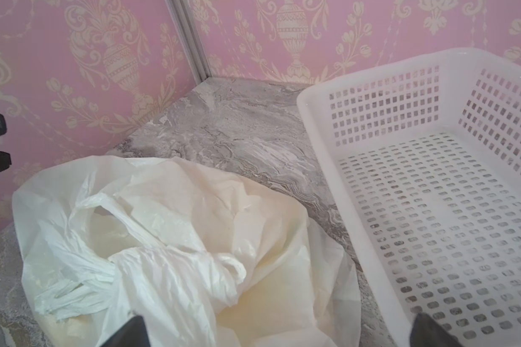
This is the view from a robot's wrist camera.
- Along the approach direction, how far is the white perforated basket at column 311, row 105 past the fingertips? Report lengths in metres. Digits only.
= 0.332
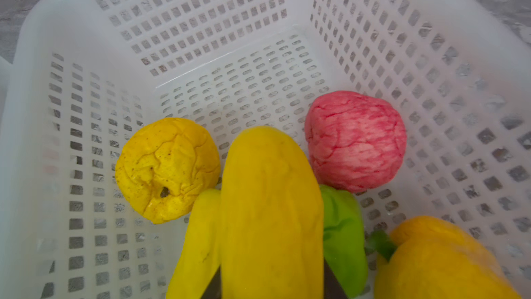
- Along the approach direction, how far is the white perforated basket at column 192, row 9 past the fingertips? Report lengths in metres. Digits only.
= 0.194
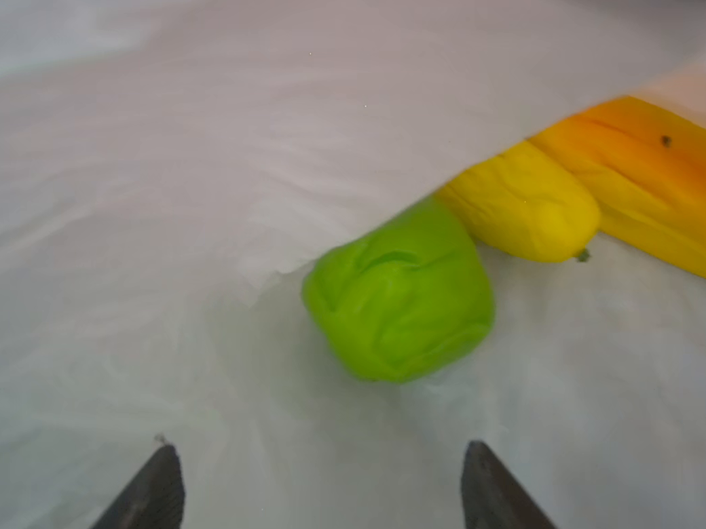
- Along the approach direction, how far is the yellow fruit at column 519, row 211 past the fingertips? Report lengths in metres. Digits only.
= 0.116
